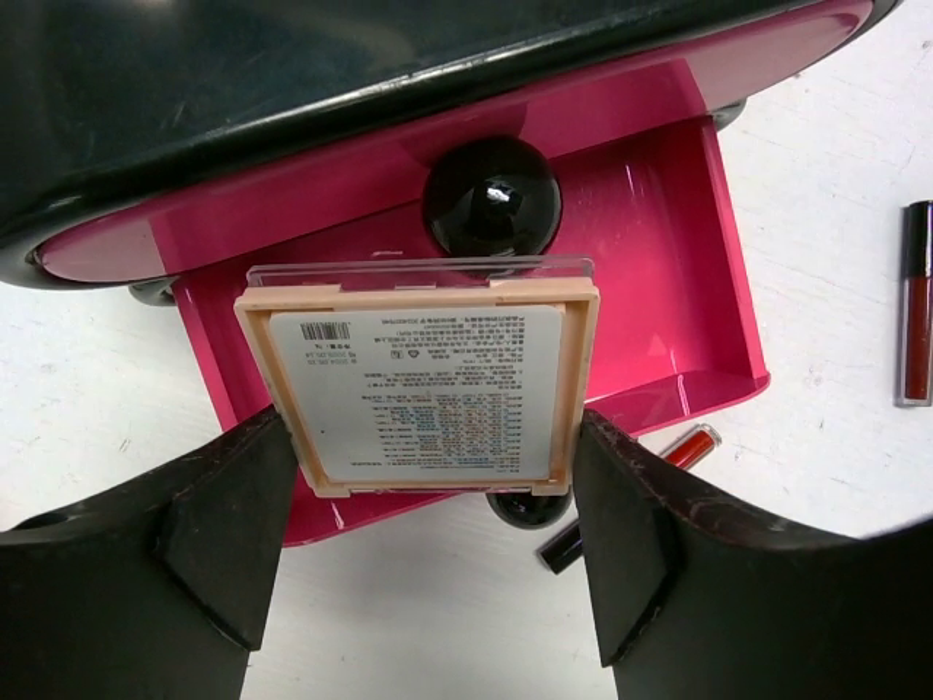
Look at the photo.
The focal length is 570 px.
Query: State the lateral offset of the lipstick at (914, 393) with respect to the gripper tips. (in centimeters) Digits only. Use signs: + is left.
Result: -24
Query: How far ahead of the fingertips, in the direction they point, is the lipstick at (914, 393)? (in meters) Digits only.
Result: 0.09
